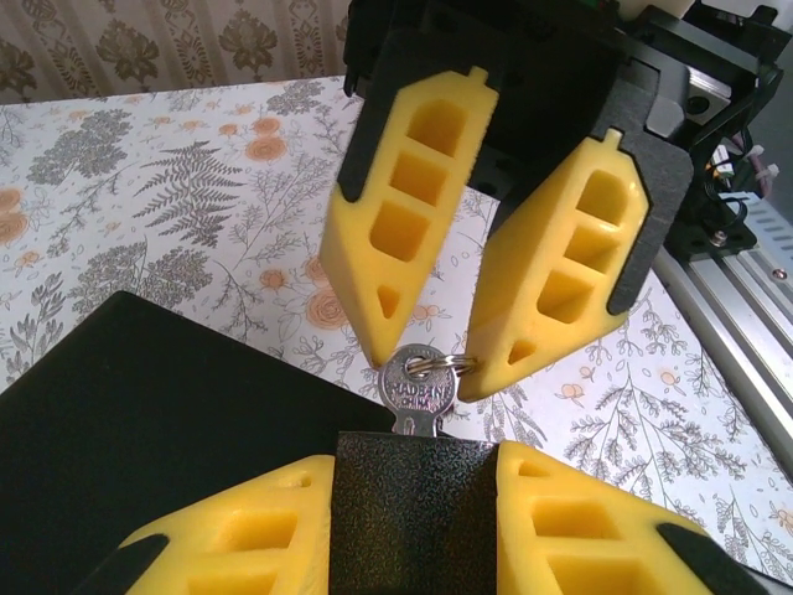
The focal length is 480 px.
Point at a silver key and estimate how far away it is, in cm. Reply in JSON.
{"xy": [419, 397], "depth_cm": 9.9}
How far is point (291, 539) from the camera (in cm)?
6.2
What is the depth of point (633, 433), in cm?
29.9
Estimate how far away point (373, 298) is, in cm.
10.1
